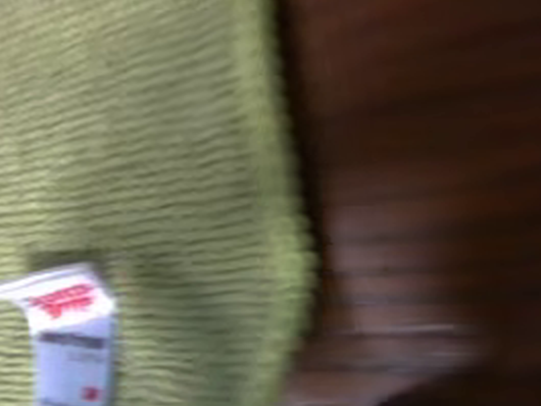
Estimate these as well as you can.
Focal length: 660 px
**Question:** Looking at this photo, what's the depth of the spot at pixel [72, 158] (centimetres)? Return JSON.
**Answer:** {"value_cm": 11.0}

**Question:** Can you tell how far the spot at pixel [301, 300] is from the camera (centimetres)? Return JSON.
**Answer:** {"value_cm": 9.3}

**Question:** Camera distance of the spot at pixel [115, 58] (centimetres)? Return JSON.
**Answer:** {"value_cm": 10.5}

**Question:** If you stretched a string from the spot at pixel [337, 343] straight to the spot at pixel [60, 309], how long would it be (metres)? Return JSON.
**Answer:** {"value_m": 0.050}

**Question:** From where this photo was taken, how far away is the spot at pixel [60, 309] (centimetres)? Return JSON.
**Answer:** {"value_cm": 11.6}

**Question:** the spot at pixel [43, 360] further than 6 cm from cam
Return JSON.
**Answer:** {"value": true}

